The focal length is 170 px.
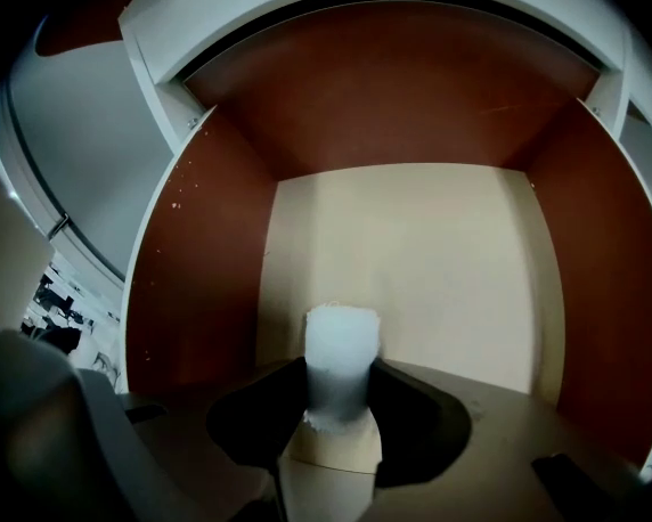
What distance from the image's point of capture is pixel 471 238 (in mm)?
111

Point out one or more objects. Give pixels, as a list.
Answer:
- open desk drawer [190,254]

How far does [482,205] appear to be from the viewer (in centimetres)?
11.4

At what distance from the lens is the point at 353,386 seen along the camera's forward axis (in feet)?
0.275

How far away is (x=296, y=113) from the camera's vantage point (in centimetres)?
10.9

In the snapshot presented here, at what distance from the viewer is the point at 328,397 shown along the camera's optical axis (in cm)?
8.5

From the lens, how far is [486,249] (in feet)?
0.347

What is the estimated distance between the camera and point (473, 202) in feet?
0.385

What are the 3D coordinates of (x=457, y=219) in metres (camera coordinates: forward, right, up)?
(0.118, 0.107, 0.036)

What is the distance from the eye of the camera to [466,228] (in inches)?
4.50
